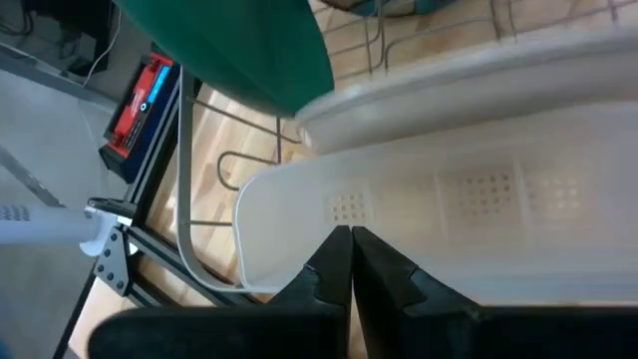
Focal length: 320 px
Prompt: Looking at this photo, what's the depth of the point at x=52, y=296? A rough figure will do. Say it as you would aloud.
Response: one thousand seven hundred thirty-two millimetres

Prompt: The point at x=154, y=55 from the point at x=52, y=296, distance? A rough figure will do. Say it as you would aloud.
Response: one thousand five hundred five millimetres

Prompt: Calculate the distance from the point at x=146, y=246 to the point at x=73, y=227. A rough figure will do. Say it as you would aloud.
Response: one thousand four hundred ninety-seven millimetres

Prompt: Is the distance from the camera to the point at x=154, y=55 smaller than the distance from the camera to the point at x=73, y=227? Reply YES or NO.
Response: YES

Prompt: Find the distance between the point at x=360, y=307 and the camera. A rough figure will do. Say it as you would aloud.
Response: eighty-nine millimetres

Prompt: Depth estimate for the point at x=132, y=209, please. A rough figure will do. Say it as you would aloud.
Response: three hundred eighty-two millimetres

